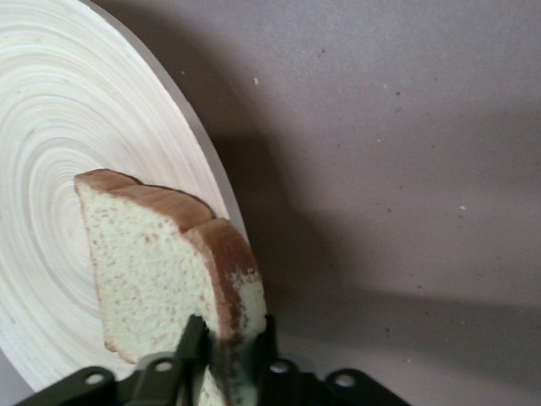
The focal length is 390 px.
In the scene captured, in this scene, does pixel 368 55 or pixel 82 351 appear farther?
pixel 82 351

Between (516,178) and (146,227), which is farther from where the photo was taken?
(146,227)

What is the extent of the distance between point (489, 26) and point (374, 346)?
5.50 inches

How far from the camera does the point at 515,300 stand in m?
0.148

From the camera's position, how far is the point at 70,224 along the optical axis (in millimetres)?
253

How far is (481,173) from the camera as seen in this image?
141 mm

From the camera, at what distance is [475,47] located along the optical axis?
0.431ft

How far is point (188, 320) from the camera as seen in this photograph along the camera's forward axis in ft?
0.495

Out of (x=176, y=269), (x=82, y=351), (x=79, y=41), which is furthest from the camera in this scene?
(x=82, y=351)

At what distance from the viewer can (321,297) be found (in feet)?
0.619

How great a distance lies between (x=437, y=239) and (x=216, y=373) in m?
0.101

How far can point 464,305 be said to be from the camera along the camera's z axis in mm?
157

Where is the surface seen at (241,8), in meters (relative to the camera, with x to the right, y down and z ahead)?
(-0.013, -0.086, 0.168)

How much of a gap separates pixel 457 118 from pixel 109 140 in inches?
6.58

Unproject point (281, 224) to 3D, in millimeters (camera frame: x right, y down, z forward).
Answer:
(5, 10, 188)

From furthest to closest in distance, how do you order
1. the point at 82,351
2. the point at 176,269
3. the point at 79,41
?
the point at 82,351 > the point at 79,41 > the point at 176,269

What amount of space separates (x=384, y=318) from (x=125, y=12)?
0.660ft

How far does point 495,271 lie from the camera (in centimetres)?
14.8

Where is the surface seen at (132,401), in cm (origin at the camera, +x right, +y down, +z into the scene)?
(-3.5, 5.0, 9.5)

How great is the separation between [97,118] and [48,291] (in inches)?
6.28

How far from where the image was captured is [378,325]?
0.586 ft

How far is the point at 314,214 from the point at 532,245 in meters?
0.084

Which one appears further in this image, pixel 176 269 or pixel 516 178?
pixel 176 269
